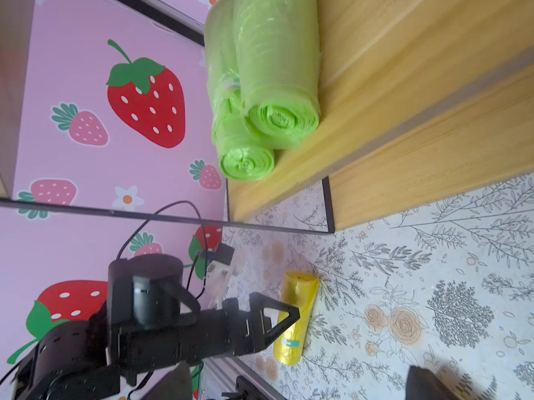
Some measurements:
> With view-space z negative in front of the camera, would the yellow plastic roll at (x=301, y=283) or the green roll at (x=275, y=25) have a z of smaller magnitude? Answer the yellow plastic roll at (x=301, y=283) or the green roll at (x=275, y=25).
the green roll
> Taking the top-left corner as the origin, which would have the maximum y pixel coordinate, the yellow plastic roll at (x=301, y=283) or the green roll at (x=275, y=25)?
the yellow plastic roll
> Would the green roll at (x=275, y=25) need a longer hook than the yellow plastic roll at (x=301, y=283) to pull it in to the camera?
no
